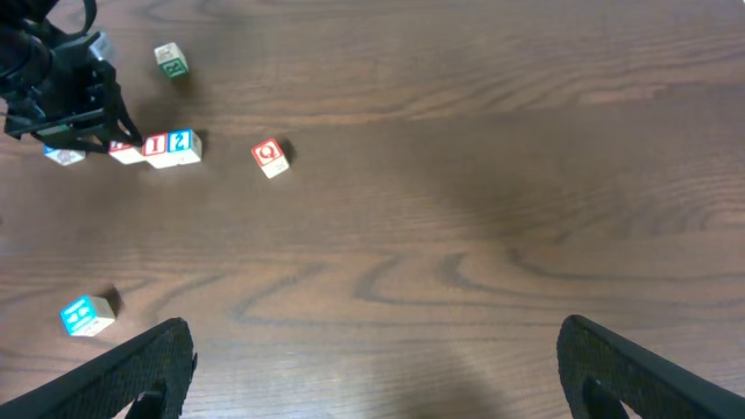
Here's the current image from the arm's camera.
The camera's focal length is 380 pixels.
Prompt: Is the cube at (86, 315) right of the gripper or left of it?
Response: Left

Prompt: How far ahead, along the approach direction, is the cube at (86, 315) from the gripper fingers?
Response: Approximately 9.1 inches

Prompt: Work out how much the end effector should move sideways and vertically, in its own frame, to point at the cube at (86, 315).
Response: 11.6 inches left, then 7.5 inches down

